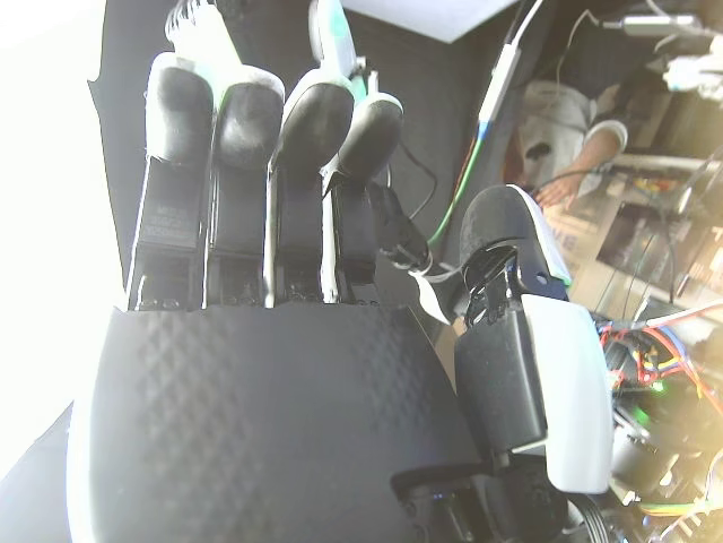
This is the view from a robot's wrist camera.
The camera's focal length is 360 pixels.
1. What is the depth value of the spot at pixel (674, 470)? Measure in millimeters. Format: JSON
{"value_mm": 278}
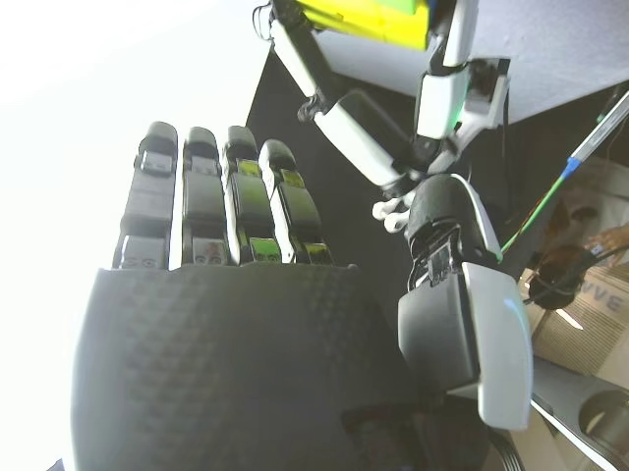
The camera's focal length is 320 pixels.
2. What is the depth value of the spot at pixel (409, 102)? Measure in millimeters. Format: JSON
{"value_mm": 855}
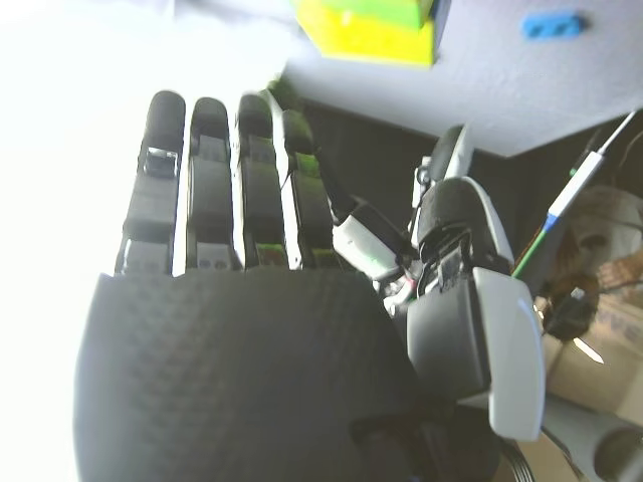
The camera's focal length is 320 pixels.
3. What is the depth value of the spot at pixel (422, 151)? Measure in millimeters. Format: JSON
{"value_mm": 917}
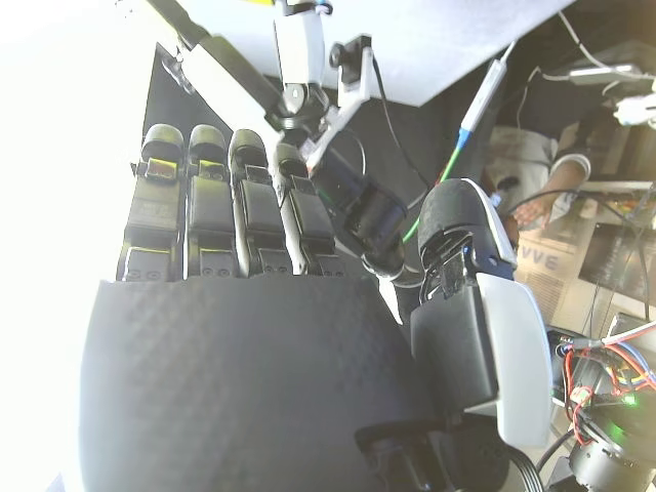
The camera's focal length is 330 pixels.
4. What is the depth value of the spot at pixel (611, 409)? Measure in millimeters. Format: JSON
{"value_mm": 292}
